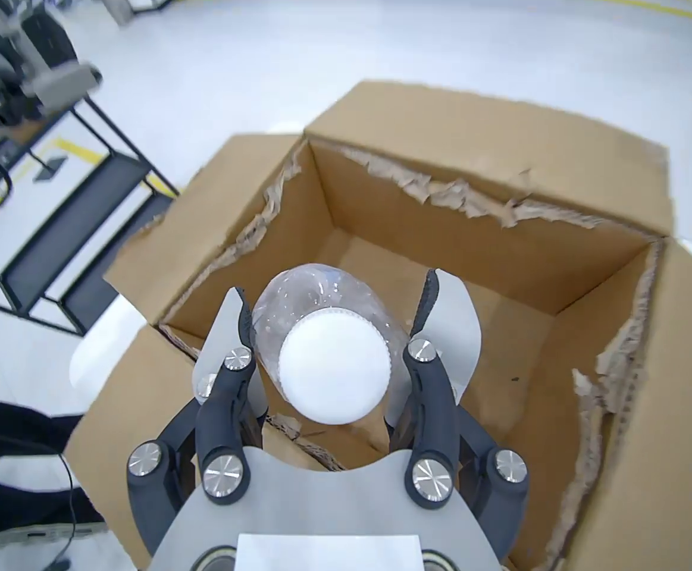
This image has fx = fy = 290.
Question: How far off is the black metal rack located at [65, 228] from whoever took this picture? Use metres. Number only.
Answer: 1.024

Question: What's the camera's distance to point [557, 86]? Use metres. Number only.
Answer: 1.320

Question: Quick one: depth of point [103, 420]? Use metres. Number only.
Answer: 0.206

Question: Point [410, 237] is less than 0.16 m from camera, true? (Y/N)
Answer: N

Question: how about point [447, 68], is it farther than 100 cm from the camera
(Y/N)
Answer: Y

